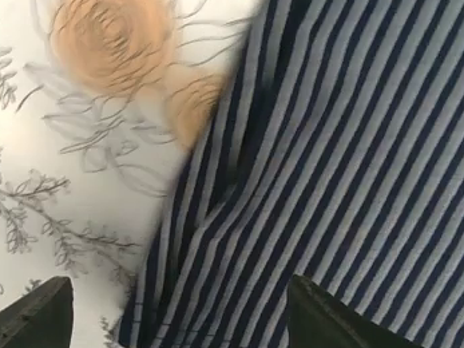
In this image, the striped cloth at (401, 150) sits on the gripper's right.
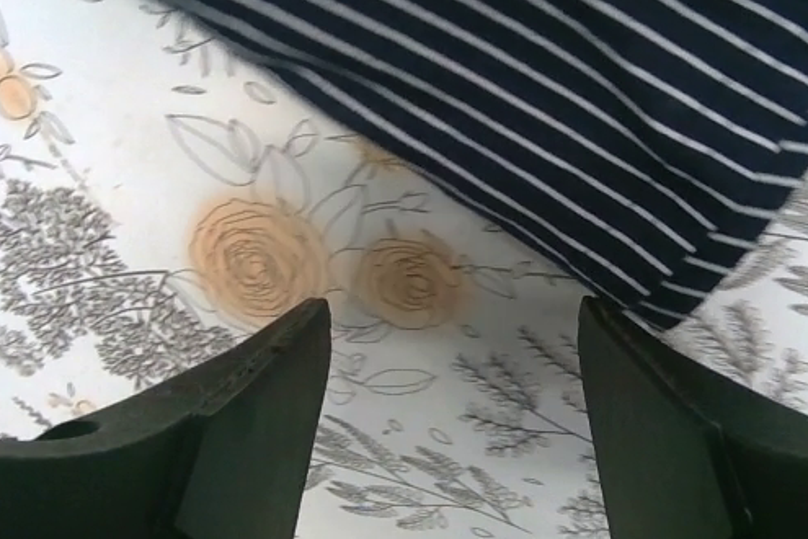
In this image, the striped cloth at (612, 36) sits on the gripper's right.
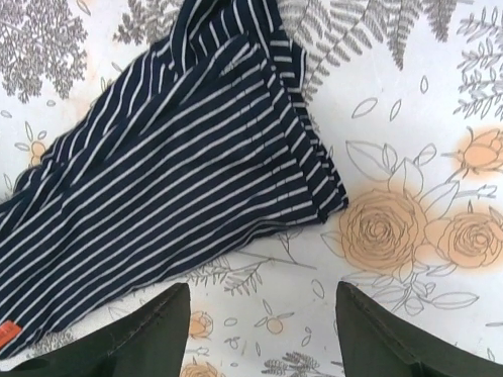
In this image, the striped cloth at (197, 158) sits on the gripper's left.
